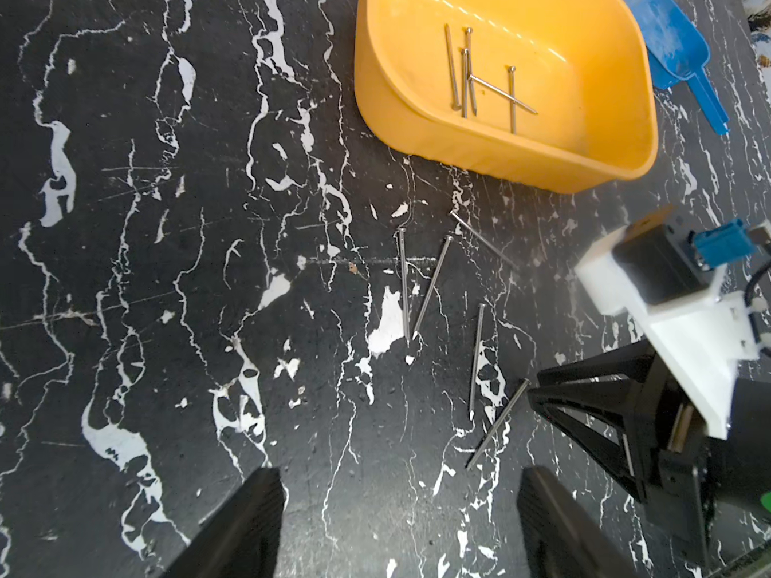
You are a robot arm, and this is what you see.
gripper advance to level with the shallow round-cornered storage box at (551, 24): 32.9 cm
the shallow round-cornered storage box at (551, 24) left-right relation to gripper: right
